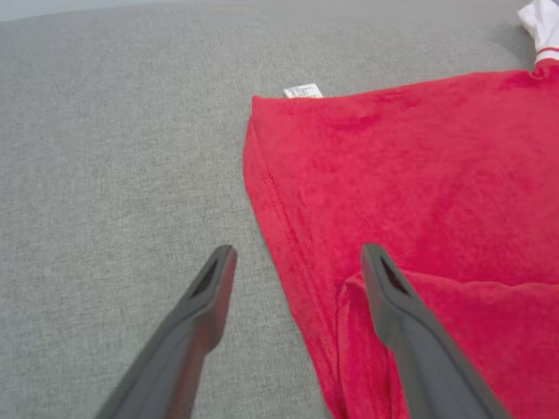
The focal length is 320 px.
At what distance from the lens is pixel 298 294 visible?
162 millimetres

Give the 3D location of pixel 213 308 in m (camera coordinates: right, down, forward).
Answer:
(-0.017, 0.025, 0.079)

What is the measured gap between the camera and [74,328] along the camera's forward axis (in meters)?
0.156

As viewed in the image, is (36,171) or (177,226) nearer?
(177,226)

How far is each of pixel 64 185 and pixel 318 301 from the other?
0.171 metres

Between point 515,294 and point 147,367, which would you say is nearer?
point 147,367

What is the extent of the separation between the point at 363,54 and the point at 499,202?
16.3 cm

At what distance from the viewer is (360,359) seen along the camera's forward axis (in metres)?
0.140

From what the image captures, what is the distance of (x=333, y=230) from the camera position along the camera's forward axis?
0.177 meters

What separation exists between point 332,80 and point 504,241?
0.166 metres

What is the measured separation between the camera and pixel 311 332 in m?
0.152

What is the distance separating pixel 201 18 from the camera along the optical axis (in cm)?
30.1

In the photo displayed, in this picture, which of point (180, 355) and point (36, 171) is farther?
point (36, 171)

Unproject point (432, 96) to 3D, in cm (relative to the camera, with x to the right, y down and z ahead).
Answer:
(11.5, -8.5, 23.4)

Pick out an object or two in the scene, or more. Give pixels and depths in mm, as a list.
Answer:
- garment [491,175]: 199 mm

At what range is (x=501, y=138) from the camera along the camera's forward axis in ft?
0.709

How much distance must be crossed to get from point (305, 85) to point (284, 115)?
44mm

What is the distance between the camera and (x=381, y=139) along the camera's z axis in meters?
0.213
